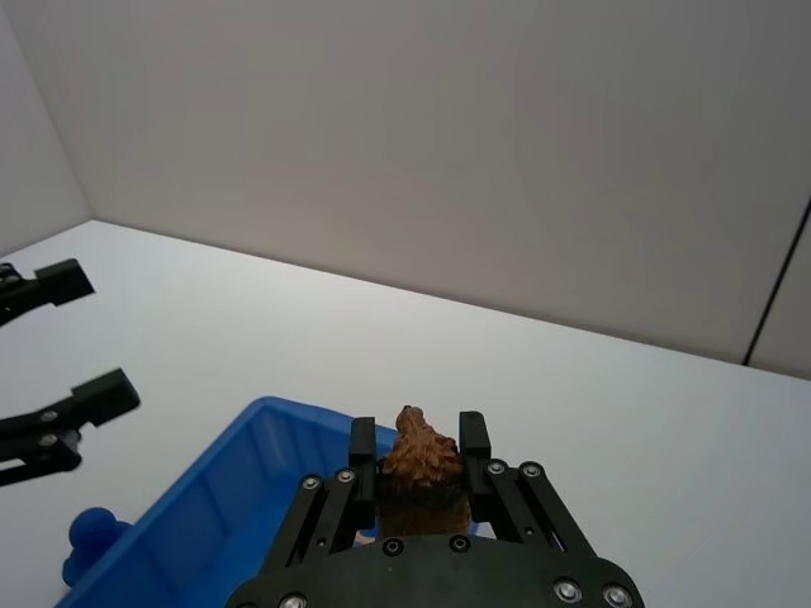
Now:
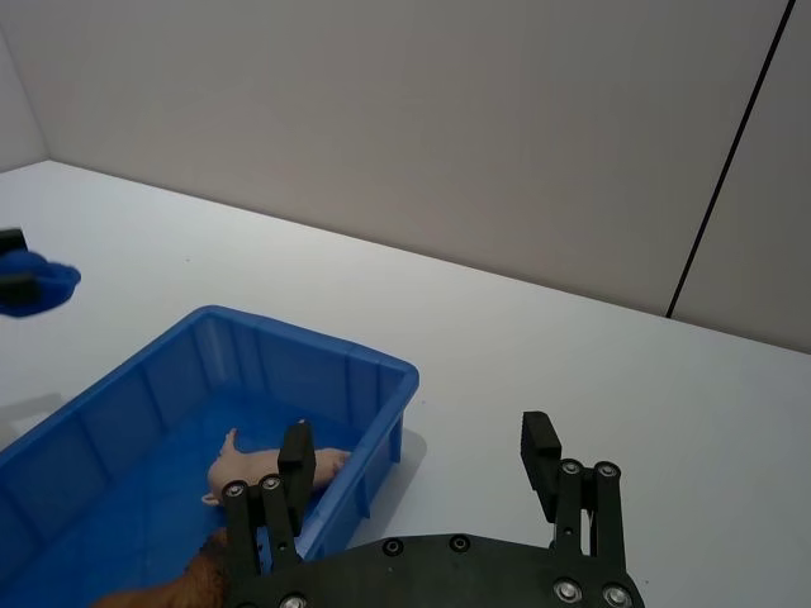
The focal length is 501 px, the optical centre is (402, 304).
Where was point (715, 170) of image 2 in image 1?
[795, 214]
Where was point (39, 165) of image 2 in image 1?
[84, 226]
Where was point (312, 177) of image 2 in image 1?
[352, 231]
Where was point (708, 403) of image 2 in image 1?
[807, 474]
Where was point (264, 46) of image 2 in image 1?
[298, 106]
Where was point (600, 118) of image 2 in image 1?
[659, 165]
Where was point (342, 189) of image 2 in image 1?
[384, 241]
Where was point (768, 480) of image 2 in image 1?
out of view
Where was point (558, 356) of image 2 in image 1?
[629, 420]
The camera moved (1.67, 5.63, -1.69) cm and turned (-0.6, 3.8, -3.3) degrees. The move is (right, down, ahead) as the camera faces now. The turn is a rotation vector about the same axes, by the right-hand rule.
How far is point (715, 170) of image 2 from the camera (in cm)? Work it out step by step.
Match in image 1: (795, 214)
Lens distortion: small
Without the rotation = (795, 214) rotated by (0.6, -3.8, 3.3) degrees = (749, 234)
Disparity in y = 234 - 170 = 64 px
Pixels from centre = 234 - 304 = -70 px
Depth = (focal length * move down - pixels from centre * move ahead) / disparity = (501 * 5.63 - (-70) * (-1.69)) / 64 = (2820.63 - 118.3) / 64 = 2702.33 / 64 = 42.2 cm
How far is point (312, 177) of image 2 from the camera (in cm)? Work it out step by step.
Match in image 1: (352, 231)
Lens distortion: small
Without the rotation = (352, 231) rotated by (0.6, -3.8, 3.3) degrees = (323, 221)
Disparity in y = 221 - 177 = 44 px
Pixels from centre = 221 - 304 = -83 px
Depth = (focal length * move down - pixels from centre * move ahead) / disparity = (501 * 5.63 - (-83) * (-1.69)) / 44 = (2820.63 - 140.27) / 44 = 2680.36 / 44 = 60.9 cm
